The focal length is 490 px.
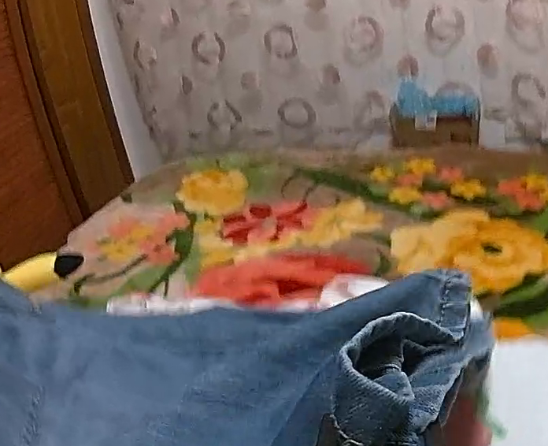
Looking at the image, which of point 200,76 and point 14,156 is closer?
point 14,156

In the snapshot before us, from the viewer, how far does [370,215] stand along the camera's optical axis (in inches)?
39.04

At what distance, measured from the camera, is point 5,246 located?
3.572 ft

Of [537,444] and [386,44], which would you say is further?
[386,44]

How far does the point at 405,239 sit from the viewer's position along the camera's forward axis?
898 mm

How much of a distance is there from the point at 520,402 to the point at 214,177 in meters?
1.079

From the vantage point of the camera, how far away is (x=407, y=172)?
1.124 metres

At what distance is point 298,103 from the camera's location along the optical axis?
2.018 metres

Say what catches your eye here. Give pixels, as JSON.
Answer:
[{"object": "jeans", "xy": [108, 439]}]

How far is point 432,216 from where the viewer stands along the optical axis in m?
0.963

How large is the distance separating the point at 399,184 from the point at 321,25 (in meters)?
1.047

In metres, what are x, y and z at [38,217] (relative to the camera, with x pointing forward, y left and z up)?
(1.215, 0.624, 0.036)

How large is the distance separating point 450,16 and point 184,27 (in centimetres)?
107.3

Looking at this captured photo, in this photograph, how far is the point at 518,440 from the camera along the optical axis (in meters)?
0.268

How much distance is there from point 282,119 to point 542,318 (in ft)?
5.157

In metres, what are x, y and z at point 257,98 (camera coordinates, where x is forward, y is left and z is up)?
(2.054, 0.085, 0.523)

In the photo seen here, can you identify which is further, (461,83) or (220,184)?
(461,83)

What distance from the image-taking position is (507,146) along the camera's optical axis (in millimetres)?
1824
